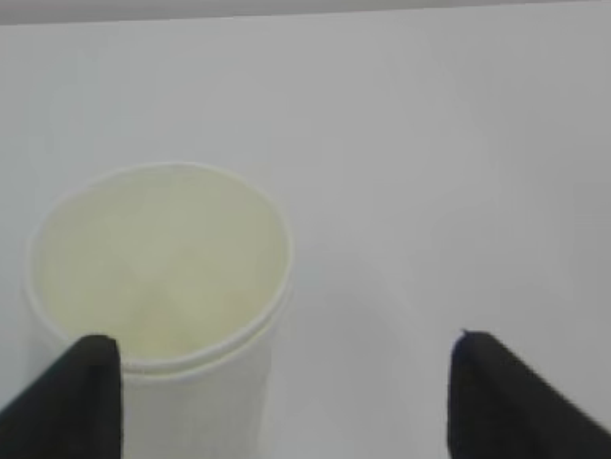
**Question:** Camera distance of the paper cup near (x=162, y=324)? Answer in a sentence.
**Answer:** The depth is 24.2 centimeters.

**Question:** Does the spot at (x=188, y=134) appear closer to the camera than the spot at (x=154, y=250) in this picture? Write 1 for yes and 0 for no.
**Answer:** 0

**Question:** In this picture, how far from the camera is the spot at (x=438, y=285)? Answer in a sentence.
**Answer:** That's 31.5 centimeters.

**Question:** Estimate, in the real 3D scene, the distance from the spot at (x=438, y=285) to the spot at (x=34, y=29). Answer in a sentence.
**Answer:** It comes to 29.2 centimeters.

